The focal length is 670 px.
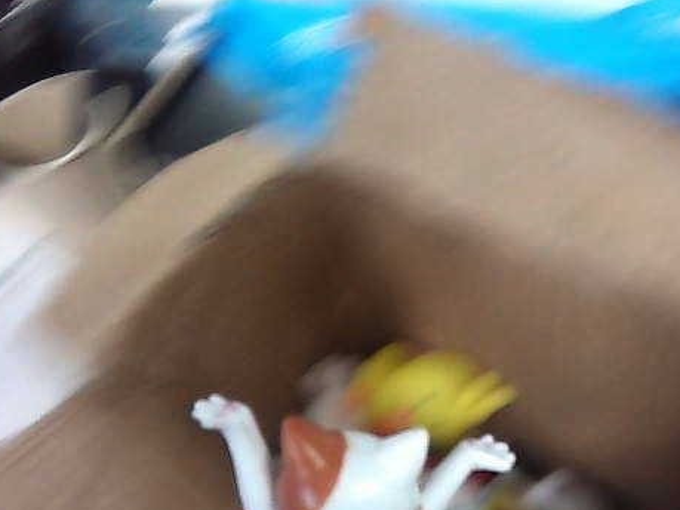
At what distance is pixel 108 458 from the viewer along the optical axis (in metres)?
0.18

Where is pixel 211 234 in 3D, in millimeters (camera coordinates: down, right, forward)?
(-6, -41, 219)

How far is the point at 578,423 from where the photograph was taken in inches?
8.61

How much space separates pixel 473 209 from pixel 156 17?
31.8 cm

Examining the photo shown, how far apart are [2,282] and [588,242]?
37.0cm

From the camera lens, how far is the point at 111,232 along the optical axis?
0.778 ft

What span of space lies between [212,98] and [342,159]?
0.12 m

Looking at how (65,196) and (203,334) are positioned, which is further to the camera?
(65,196)

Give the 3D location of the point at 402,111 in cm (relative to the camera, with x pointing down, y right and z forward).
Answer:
(-4.6, 2.0, 21.9)

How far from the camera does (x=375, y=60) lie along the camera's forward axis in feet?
0.75

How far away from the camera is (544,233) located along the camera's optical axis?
0.18m

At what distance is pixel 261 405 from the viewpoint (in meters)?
0.26

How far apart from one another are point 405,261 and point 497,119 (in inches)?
2.35

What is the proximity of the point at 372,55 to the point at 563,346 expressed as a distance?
0.11 metres

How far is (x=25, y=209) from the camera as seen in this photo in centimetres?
36.3

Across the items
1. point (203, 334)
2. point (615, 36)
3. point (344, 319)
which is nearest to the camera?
point (615, 36)

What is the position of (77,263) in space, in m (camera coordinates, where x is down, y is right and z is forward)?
(0.003, -0.086, 0.232)

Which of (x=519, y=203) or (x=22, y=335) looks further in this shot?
(x=22, y=335)

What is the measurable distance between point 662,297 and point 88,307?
6.48 inches

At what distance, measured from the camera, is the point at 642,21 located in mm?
206

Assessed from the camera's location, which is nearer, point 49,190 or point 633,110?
point 633,110

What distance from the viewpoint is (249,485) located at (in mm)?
91

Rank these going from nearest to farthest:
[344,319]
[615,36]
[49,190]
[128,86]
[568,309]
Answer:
[568,309], [615,36], [344,319], [49,190], [128,86]
